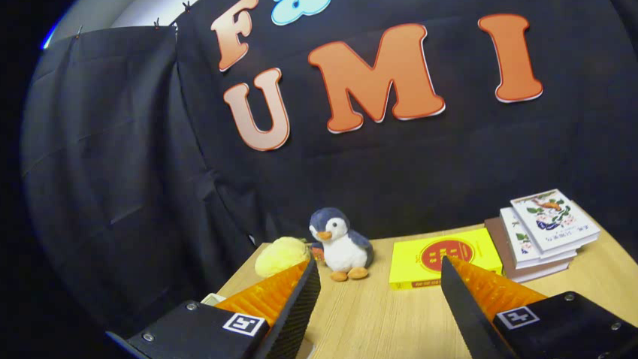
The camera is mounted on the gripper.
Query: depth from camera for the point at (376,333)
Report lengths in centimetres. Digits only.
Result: 39.6
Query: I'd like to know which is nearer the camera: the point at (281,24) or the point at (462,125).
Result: point at (462,125)
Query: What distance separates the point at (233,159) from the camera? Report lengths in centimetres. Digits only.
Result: 106.6
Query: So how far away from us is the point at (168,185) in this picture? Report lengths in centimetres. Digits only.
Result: 99.6
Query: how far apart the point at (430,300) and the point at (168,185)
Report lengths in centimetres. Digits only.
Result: 111.7
